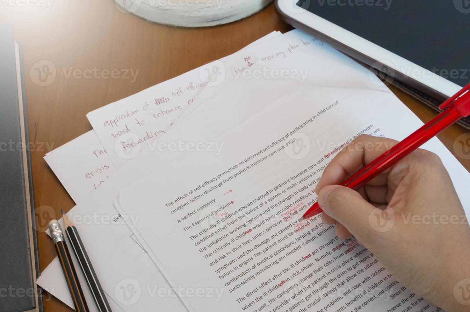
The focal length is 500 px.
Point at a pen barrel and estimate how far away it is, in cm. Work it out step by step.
Location: (403, 148)
Endpoints: (343, 185), (458, 110)
Span in the image = √((458 − 343)² + (185 − 110)²) = 137 px
Actual span ≈ 6.5 cm
Depth = focal length × actual span ÷ span in the image = 500 × 6.5 ÷ 137 = 23.7 cm
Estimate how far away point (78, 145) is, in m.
0.29
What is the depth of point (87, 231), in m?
0.26
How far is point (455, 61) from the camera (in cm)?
29.4
